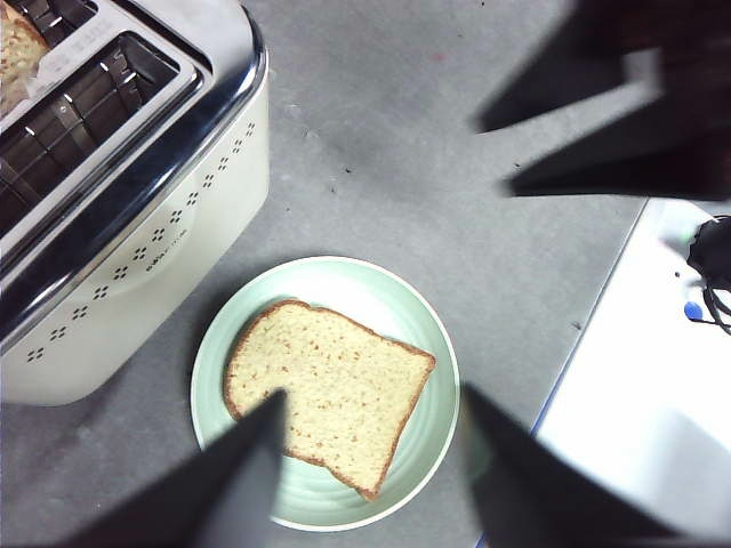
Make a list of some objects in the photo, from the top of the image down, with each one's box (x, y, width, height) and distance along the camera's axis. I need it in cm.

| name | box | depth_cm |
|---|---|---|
| white toaster | [0, 0, 268, 405] | 24.8 |
| bread slice | [0, 0, 49, 116] | 25.5 |
| light green plate | [191, 257, 268, 274] | 37.1 |
| bread slice | [224, 300, 212, 200] | 38.8 |

